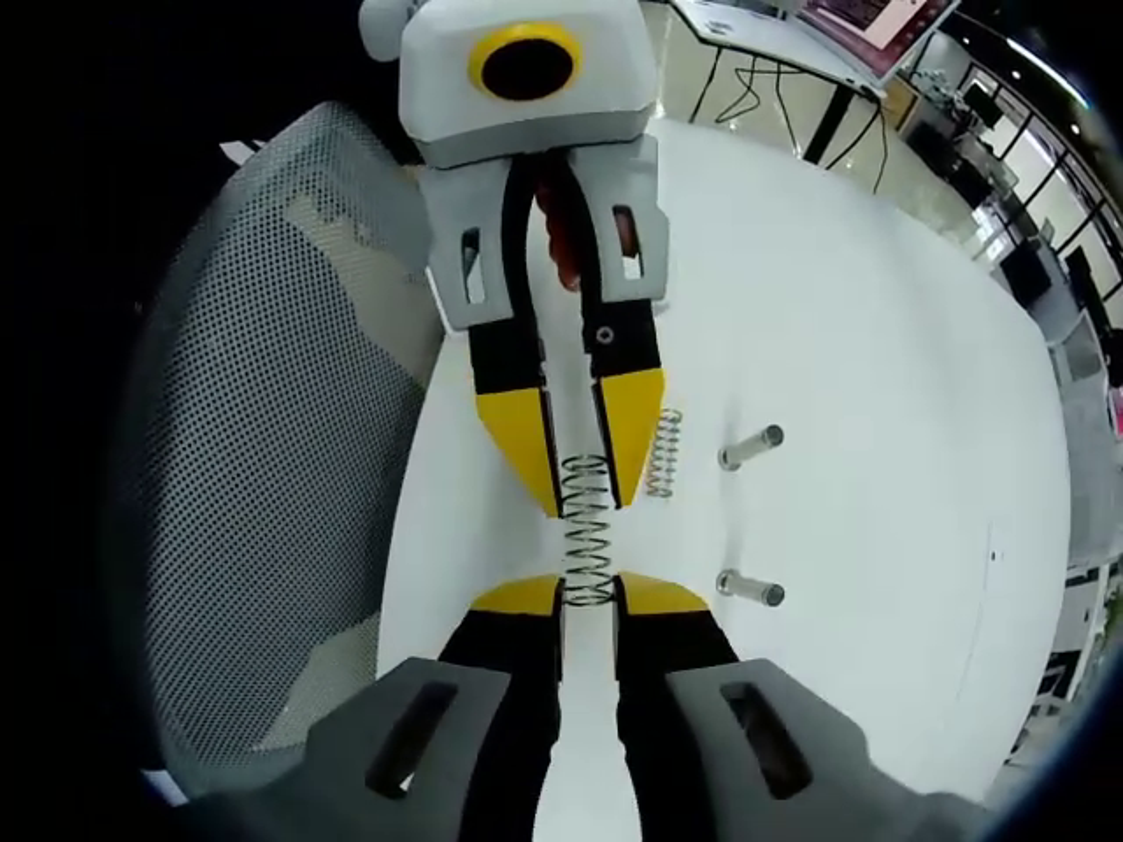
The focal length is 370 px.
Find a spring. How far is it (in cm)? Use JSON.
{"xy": [664, 448], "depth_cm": 22.2}
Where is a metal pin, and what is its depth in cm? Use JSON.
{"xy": [734, 455], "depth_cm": 20.4}
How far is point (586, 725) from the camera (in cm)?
16.7
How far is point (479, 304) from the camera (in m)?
0.111
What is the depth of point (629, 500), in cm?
12.5
